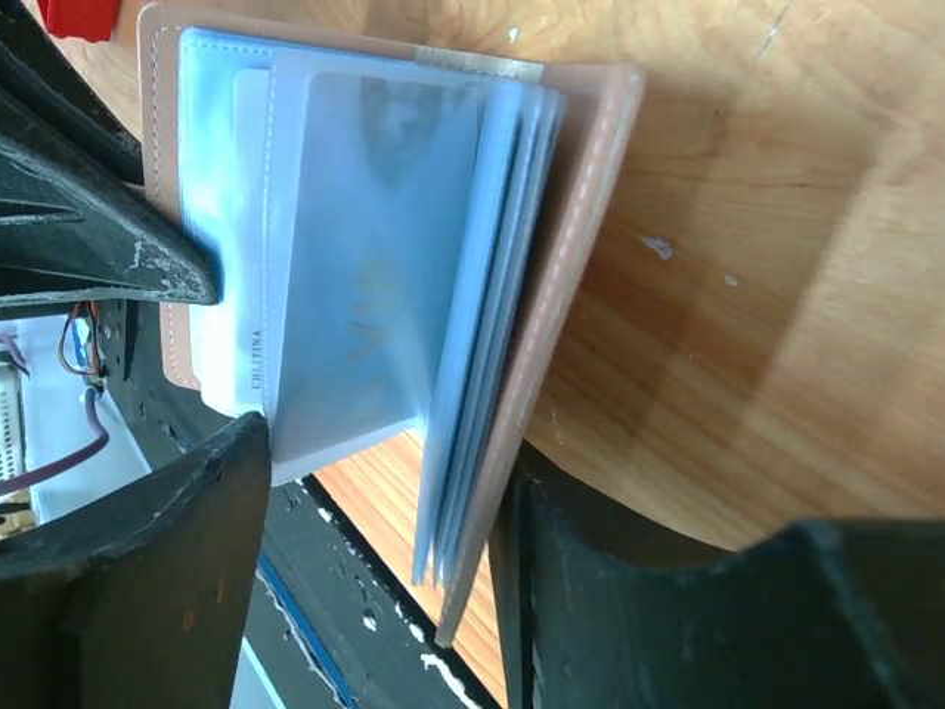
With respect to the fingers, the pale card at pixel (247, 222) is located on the left.
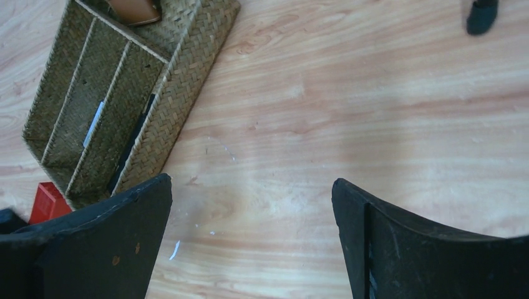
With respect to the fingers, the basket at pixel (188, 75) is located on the left.
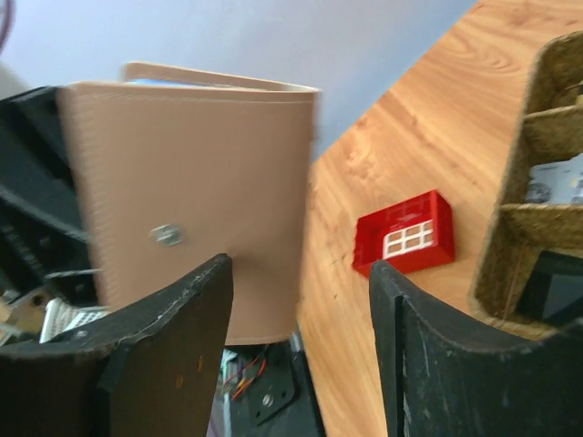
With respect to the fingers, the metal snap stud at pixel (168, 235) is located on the left.
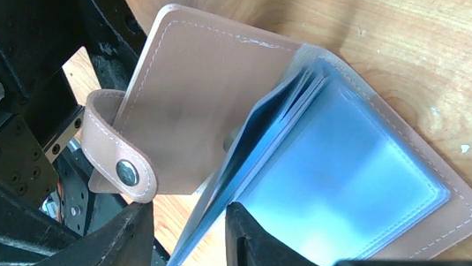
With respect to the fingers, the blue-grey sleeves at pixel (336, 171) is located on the right.
